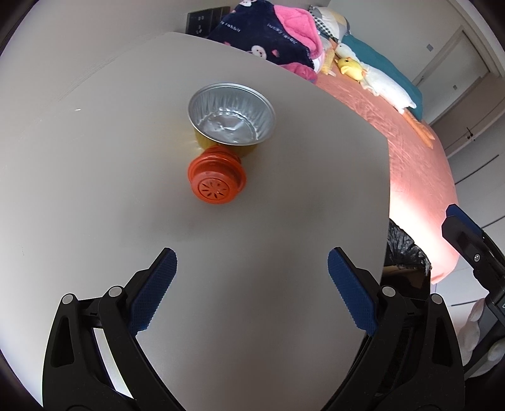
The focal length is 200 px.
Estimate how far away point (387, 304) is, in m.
0.056
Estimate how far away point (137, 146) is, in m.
0.160
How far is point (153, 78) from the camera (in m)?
0.198
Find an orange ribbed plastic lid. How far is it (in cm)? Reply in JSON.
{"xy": [216, 174], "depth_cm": 12.9}
